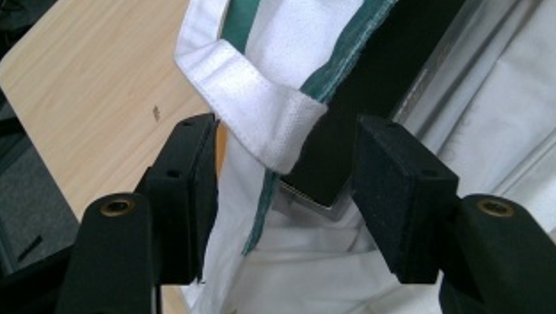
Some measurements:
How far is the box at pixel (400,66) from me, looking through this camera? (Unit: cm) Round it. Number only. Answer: 22
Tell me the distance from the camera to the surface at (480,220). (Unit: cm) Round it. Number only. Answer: 7
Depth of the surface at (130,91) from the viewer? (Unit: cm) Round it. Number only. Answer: 35
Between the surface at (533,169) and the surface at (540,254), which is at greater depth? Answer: surface at (533,169)
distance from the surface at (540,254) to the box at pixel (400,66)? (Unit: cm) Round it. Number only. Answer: 17
